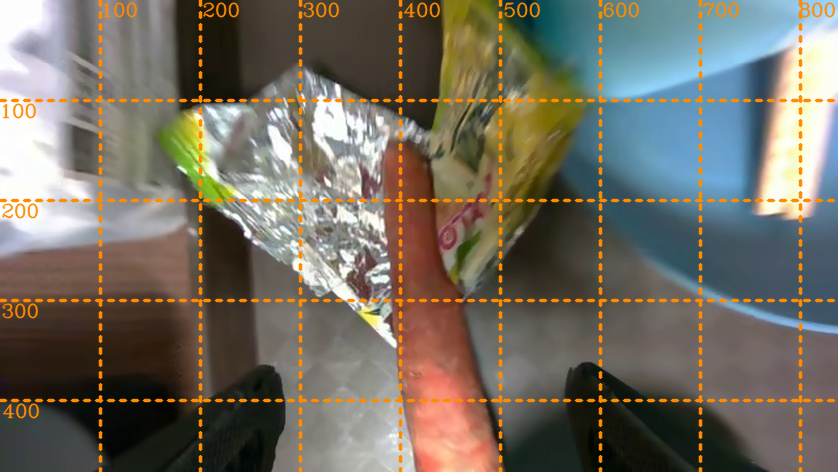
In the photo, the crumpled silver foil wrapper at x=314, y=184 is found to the left of the gripper.
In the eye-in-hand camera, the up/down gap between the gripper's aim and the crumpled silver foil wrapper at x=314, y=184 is 2.6 cm up.
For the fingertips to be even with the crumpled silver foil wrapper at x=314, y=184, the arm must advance 6.4 cm.
